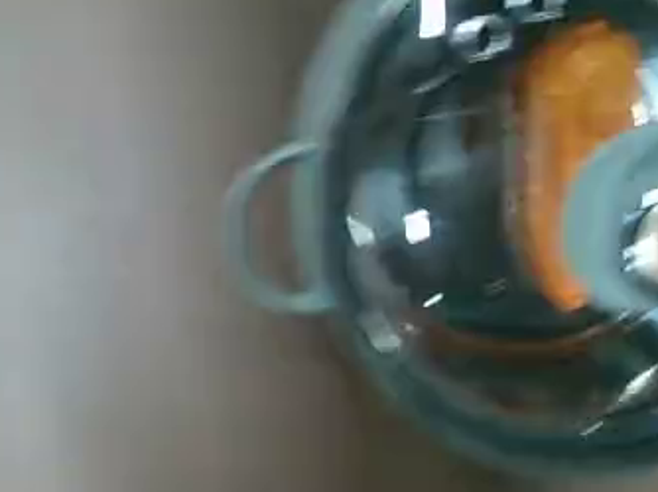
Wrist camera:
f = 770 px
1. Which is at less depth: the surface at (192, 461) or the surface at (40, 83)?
It's the surface at (40, 83).
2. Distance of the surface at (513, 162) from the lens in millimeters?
Its depth is about 396 mm.
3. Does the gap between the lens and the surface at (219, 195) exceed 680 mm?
Nope
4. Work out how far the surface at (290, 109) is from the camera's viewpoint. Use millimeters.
Looks like 416 mm.
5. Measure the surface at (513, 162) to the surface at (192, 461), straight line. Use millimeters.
Roughly 258 mm.
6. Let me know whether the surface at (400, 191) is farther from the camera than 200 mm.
Yep
